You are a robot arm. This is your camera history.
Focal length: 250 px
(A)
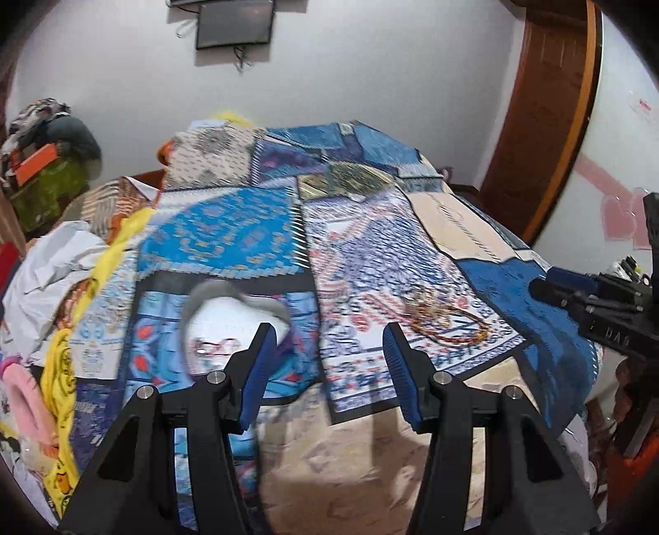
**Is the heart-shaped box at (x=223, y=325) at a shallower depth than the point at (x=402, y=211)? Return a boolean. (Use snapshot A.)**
True

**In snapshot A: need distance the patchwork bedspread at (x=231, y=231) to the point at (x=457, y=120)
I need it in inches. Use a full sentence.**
The distance from the patchwork bedspread at (x=231, y=231) to the point at (x=457, y=120) is 78.1 in.

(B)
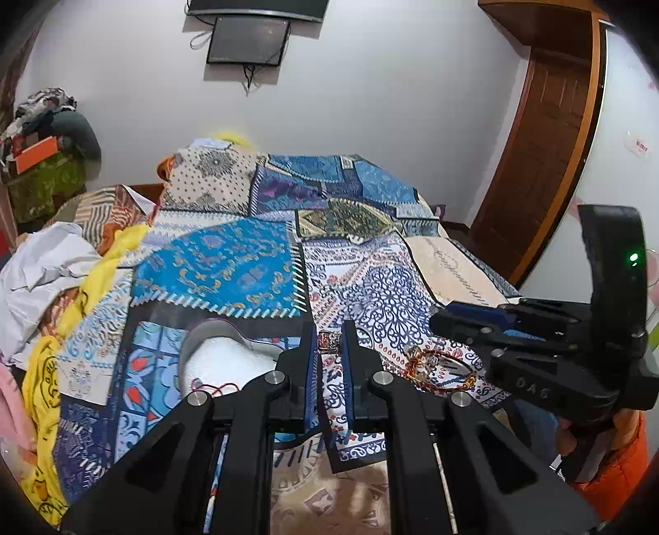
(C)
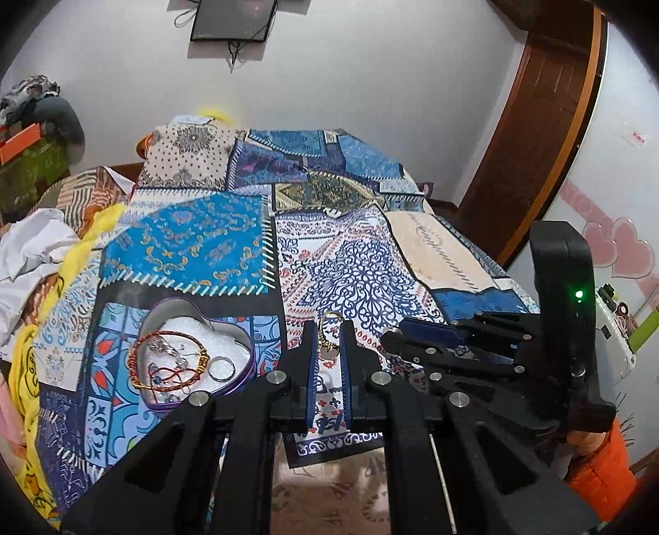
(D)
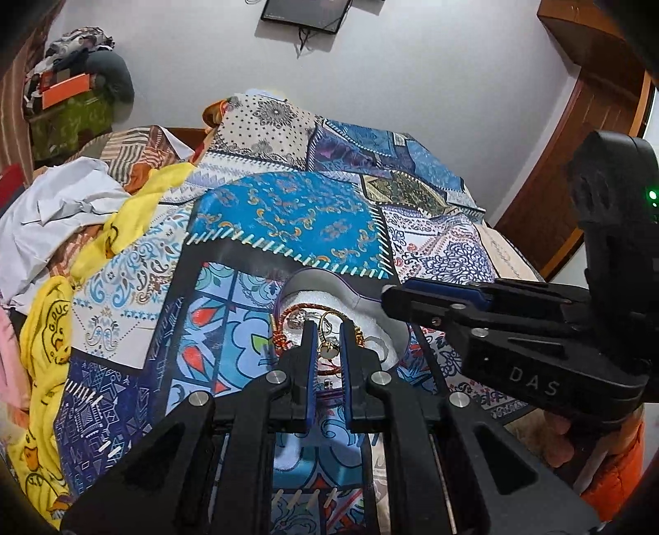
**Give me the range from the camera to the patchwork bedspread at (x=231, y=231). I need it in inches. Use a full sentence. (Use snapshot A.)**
From the lens, the patchwork bedspread at (x=231, y=231) is about 12.5 in away.

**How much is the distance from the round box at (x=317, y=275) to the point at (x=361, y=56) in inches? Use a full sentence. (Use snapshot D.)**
A string stretched from the round box at (x=317, y=275) to the point at (x=361, y=56) would measure 56.3 in.

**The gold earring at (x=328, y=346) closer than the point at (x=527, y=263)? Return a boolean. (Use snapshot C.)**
True

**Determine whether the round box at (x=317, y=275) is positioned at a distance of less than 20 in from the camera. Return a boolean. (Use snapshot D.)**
True

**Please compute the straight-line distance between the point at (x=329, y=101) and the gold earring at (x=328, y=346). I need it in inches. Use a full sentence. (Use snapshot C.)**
distance from the point at (x=329, y=101) to the gold earring at (x=328, y=346) is roughly 59.3 in

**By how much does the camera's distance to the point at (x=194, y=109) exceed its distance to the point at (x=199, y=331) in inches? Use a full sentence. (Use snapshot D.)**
Along the optical axis, the point at (x=194, y=109) lies beyond the point at (x=199, y=331) by 36.8 in.

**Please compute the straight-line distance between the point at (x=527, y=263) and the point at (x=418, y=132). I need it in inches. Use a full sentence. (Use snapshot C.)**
The Euclidean distance from the point at (x=527, y=263) to the point at (x=418, y=132) measures 46.3 in.

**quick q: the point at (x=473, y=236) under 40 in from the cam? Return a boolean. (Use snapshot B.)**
False

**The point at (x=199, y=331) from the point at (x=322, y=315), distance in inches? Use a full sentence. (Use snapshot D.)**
The actual distance between the point at (x=199, y=331) and the point at (x=322, y=315) is close to 3.5 in.

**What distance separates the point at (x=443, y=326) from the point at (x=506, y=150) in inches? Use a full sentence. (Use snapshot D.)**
Measured in 3D, the distance from the point at (x=443, y=326) to the point at (x=506, y=150) is 86.2 in.

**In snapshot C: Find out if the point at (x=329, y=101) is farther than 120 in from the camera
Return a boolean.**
False

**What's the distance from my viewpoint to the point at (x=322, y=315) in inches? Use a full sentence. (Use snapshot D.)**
The camera is separated from the point at (x=322, y=315) by 6.9 in.

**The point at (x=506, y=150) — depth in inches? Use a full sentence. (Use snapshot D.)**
The distance from the camera to the point at (x=506, y=150) is 59.8 in.

